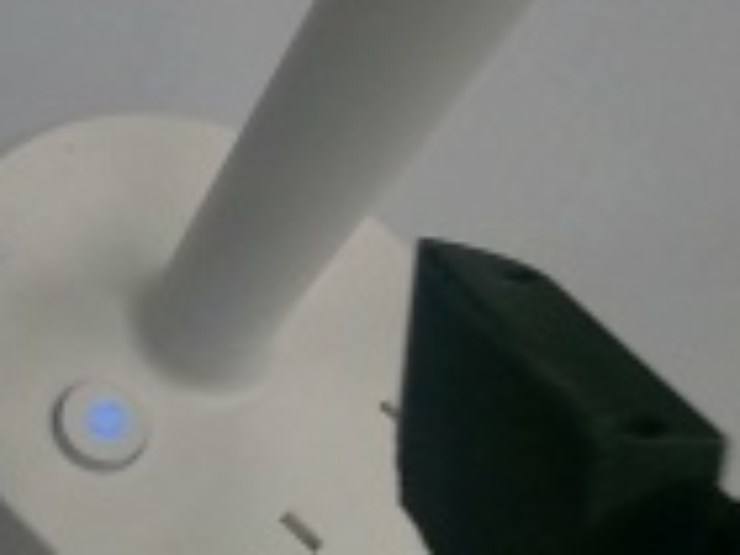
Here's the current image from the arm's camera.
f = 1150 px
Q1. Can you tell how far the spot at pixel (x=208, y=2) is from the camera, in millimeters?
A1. 294 millimeters

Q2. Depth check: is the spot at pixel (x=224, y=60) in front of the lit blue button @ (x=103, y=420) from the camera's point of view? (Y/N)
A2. N

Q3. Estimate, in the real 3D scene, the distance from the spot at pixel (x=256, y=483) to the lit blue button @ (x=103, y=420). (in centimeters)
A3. 2.8 centimeters

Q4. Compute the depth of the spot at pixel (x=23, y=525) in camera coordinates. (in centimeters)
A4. 17.7 centimeters

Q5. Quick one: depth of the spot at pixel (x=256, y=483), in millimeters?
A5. 196 millimeters

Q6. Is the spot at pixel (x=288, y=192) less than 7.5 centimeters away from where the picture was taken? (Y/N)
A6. N

